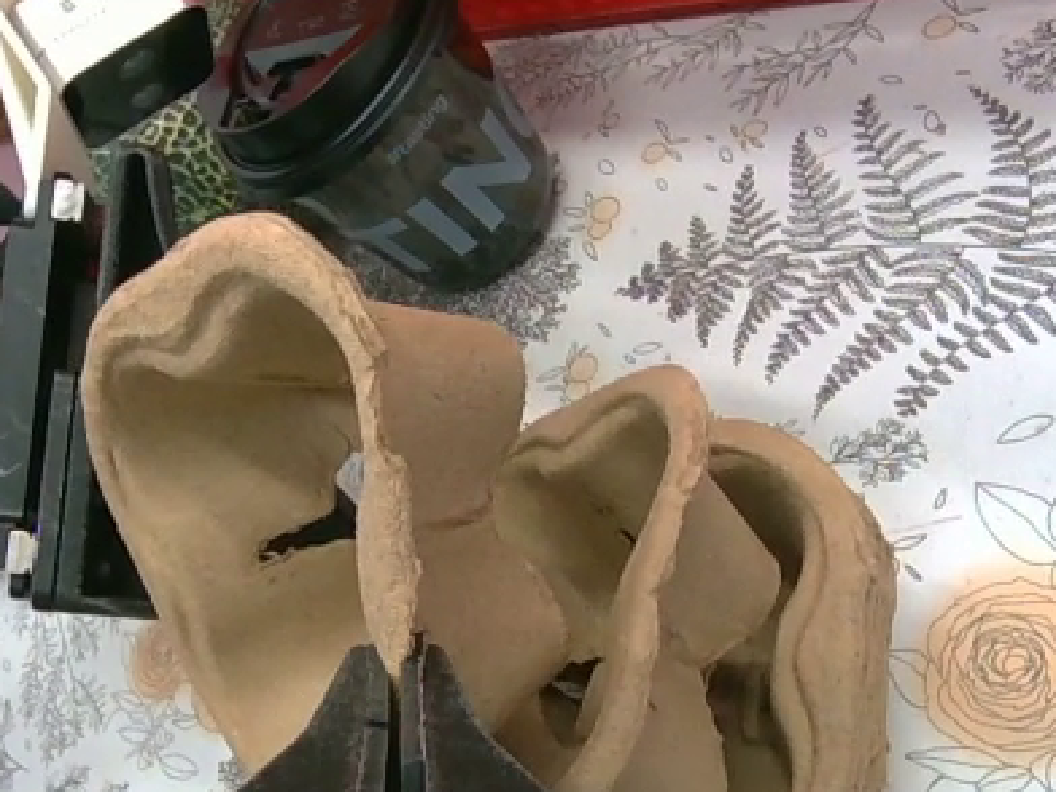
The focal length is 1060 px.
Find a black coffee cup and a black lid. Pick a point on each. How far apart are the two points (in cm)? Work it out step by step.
Black coffee cup: at (359, 109), depth ≈ 29.0 cm
Black lid: at (335, 36), depth ≈ 29.9 cm
Gap across the image ≈ 2.6 cm
Depth gap = 29.9 - 29.0 = 0.9 cm
Distance = √(gap across the image² + depth gap²) = √(2.6² + 0.9²) = 2.8 cm
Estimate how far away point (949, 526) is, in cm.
25.1
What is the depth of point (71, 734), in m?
0.43
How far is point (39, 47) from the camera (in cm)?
24.0
